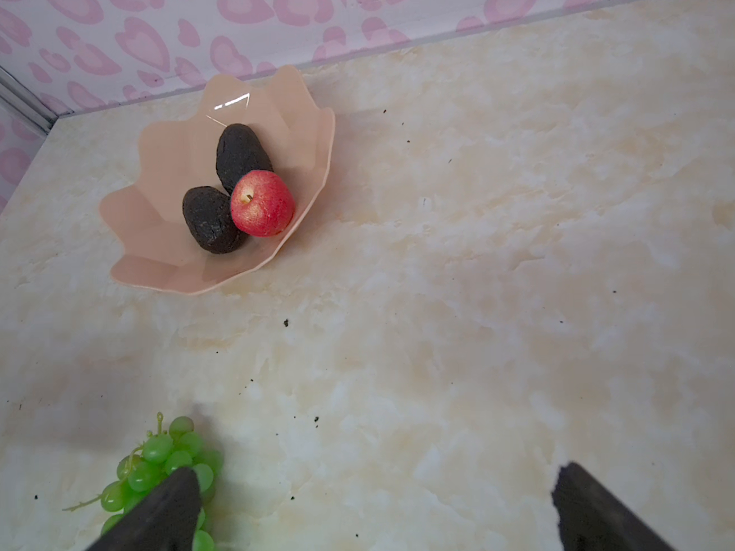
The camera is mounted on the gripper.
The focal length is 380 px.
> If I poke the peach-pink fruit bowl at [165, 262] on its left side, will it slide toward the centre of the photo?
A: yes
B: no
A
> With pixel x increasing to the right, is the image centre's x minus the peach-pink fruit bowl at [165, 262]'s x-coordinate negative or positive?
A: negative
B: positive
B
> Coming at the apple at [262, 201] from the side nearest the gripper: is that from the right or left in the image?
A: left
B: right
B
